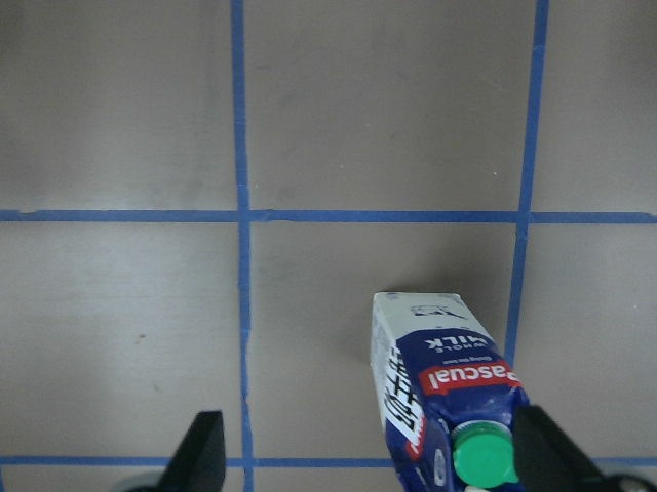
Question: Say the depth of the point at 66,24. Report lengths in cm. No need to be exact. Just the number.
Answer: 37

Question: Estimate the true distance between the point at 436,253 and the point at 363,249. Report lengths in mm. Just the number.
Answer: 62

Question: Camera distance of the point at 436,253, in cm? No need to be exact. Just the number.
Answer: 41

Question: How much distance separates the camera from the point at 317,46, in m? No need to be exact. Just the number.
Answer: 0.37

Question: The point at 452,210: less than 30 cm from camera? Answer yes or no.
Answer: no

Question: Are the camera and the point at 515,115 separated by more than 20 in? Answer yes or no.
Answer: no

